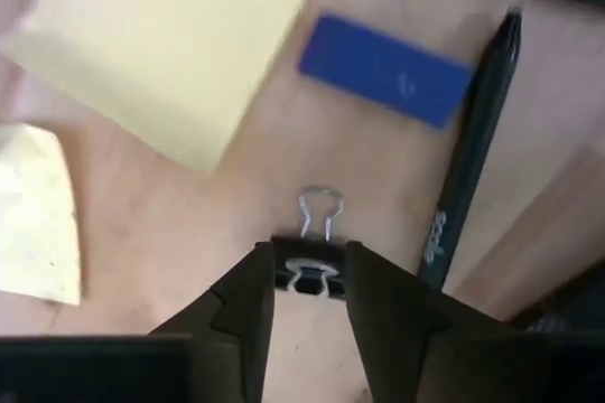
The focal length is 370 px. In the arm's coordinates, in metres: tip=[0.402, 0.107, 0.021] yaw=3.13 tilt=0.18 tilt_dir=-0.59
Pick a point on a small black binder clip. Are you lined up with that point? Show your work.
Small black binder clip: pixel (312, 272)
Going straight down, the gripper lands at: (319, 230)
Gap right in the picture ≈ -0.002 m
Gap up in the picture ≈ -0.015 m
Picture right, in the arm's axes = (cos(yaw), sin(yaw)) = (cos(3.13), sin(3.13)) = (-1.000, 0.012)
Picture up, in the arm's axes = (-sin(yaw), cos(yaw)) = (-0.012, -1.000)
Move = gap right × picture right + gap up × picture up = -0.002 × (-1.000, 0.012) + (-0.015) × (-0.012, -1.000) = (0.002, 0.015) m
Goal = tip + move = (0.402, 0.107) + (0.002, 0.015) = (0.404, 0.122) m
Length of the move = √(0.002² + 0.015²) = 0.015 m
Lined up (within 0.02 m)? 0.015 < 0.02, so yes
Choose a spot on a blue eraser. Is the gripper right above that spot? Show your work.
Blue eraser: pixel (385, 68)
Going straight down, the gripper lands at: (319, 230)
Gap right in the picture ≈ 0.018 m
Gap up in the picture ≈ 0.056 m
Picture right, in the arm's axes = (cos(yaw), sin(yaw)) = (cos(3.13), sin(3.13)) = (-1.000, 0.012)
Picture up, in the arm's axes = (-sin(yaw), cos(yaw)) = (-0.012, -1.000)
Move = gap right × picture right + gap up × picture up = 0.018 × (-1.000, 0.012) + 0.056 × (-0.012, -1.000) = (-0.019, -0.056) m
Goal = tip + move = (0.402, 0.107) + (-0.019, -0.056) = (0.383, 0.051) m
Length of the move = √((-0.019)² + (-0.056)²) = 0.059 m
Lined up (within 0.02 m)? 0.059 ≥ 0.02, so no
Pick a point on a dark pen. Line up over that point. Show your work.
Dark pen: pixel (468, 184)
Going straight down, the gripper lands at: (319, 230)
Gap right in the picture ≈ 0.049 m
Gap up in the picture ≈ 0.021 m
Picture right, in the arm's axes = (cos(yaw), sin(yaw)) = (cos(3.13), sin(3.13)) = (-1.000, 0.012)
Picture up, in the arm's axes = (-sin(yaw), cos(yaw)) = (-0.012, -1.000)
Move = gap right × picture right + gap up × picture up = 0.049 × (-1.000, 0.012) + 0.021 × (-0.012, -1.000) = (-0.049, -0.020) m
Goal = tip + move = (0.402, 0.107) + (-0.049, -0.020) = (0.353, 0.087) m
Length of the move = √((-0.049)² + (-0.020)²) = 0.053 m
Lined up before the move (within 0.02 m)? 0.053 ≥ 0.02, so no
